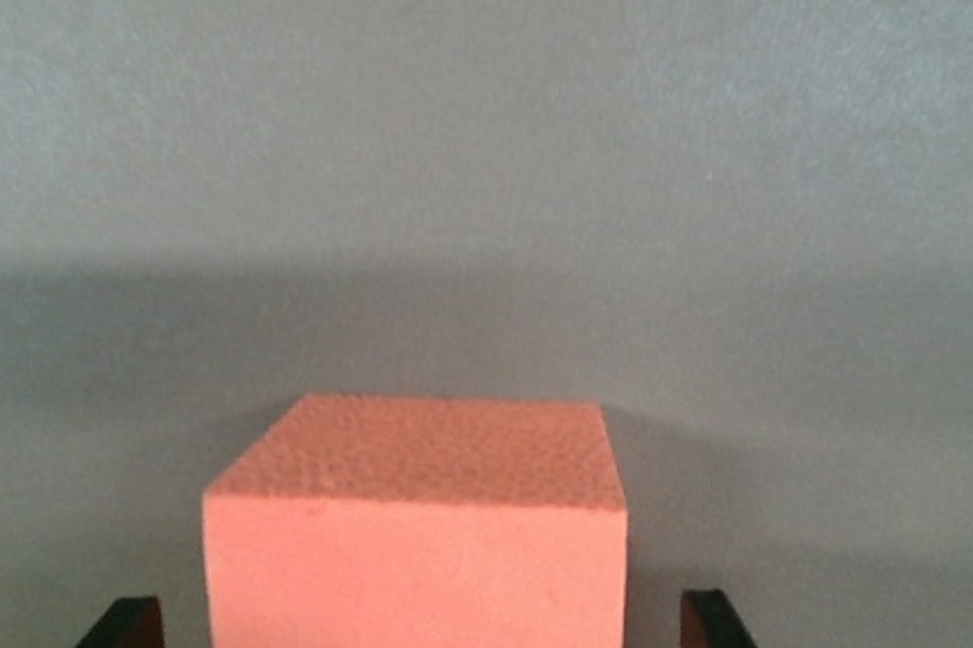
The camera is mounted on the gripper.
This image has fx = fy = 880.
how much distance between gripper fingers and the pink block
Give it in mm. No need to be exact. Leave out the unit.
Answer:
54
